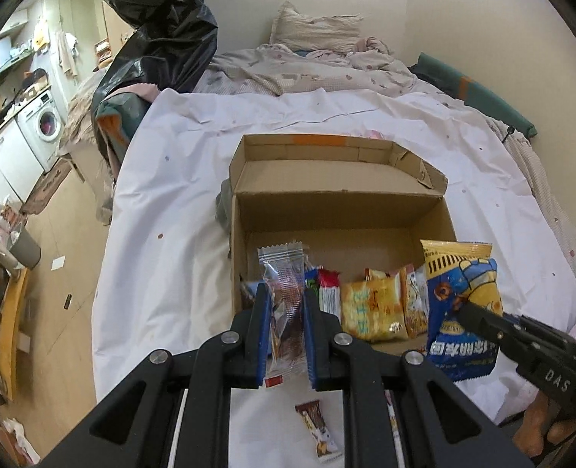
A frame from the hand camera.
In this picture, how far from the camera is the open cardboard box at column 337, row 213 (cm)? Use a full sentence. From the lens, the open cardboard box at column 337, row 213 is about 30.6 centimetres away.
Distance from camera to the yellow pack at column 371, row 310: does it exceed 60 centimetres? Nope
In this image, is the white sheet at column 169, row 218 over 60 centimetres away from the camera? Nope
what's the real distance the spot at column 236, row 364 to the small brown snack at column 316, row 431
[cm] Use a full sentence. The estimated distance from the small brown snack at column 316, row 431 to the spot at column 236, row 364 is 23.7 centimetres.
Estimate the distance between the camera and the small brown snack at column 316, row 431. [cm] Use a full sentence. The image puts the small brown snack at column 316, row 431 at a depth of 20.2 centimetres.
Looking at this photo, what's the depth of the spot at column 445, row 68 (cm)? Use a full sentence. The z-distance from the camera to the spot at column 445, row 68 is 87.3 centimetres.
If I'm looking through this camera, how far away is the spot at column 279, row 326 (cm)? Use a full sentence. Along the camera's viewing axis, the spot at column 279, row 326 is 11.5 centimetres out.
